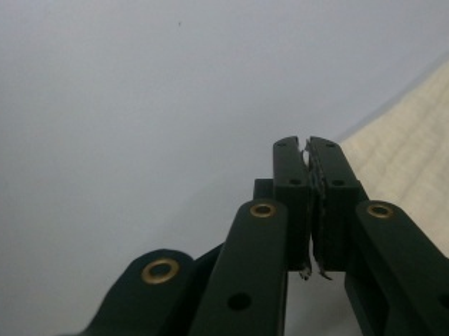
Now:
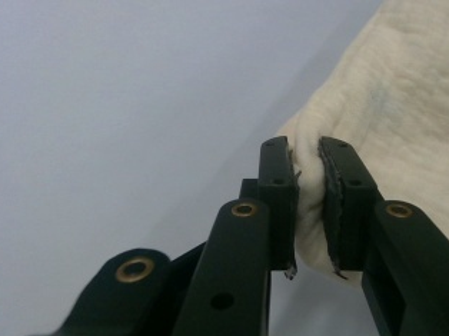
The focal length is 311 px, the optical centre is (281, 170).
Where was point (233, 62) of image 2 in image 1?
out of view
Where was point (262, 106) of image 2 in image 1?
[413, 17]
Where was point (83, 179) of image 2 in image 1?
[269, 39]
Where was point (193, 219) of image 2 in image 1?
[356, 75]
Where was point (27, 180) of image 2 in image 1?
[228, 34]
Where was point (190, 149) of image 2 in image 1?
[354, 34]
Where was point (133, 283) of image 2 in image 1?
on the gripper
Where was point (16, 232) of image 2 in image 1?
[220, 61]
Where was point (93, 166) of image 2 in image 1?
[277, 33]
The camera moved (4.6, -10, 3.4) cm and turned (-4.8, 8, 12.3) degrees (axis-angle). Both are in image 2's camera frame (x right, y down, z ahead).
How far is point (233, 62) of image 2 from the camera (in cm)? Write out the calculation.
Match in image 1: out of view, so can't triangulate
Depth ≈ 19.1 cm
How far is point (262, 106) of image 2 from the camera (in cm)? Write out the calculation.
Match in image 1: (413, 17)
Lens distortion: small
With the camera's turn undone = (413, 17) rotated by (4.8, -8, -12.3) degrees = (332, -30)
Parallax in y = -30 - 106 = -136 px
Pixels from centre = -30 - 170 = -200 px
Depth = (focal length * move down - pixels from centre * move ahead) / parallax = (311 * (-10) - (-200) * 3.4) / (-136) = (-3110 - (-680)) / (-136) = -2430 / (-136) = 17.9 cm
